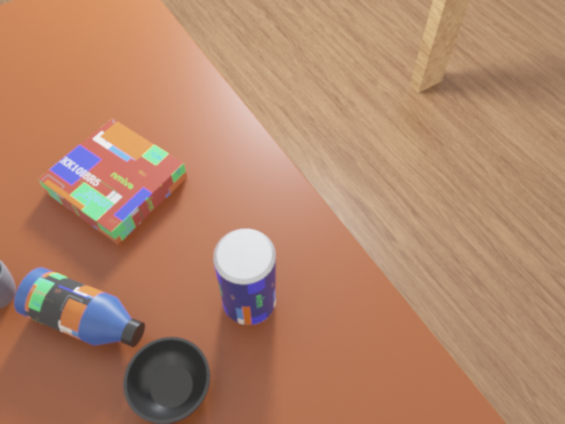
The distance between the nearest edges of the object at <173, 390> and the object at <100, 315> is 11 mm.
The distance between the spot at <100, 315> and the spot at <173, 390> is 118 mm.
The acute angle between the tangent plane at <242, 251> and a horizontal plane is 0 deg.
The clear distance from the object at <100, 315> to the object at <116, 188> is 75 mm.
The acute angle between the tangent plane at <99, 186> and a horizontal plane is 0 deg.
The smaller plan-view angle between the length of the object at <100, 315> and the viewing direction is 69 deg.
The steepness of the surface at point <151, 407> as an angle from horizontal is 40 deg.
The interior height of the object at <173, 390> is 31 mm.
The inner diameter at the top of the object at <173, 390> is 87 mm.
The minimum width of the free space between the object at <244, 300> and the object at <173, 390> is 55 mm.
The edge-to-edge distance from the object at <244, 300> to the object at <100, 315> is 92 mm.
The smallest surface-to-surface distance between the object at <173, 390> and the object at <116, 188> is 159 mm.
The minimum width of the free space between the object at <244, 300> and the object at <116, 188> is 156 mm.
